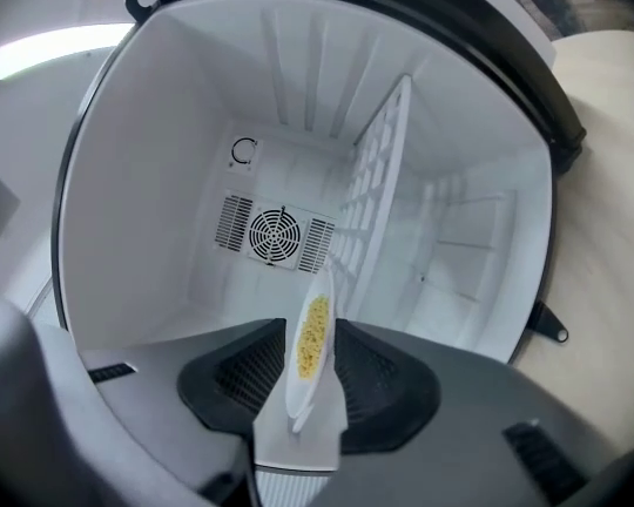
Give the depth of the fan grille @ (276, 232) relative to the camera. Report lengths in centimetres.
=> 27 cm
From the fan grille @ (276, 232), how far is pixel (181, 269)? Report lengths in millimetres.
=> 170 mm
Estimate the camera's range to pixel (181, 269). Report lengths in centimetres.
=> 25 cm
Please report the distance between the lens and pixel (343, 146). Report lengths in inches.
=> 10 in
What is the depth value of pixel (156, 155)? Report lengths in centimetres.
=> 13 cm
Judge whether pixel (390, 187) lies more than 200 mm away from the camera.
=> no
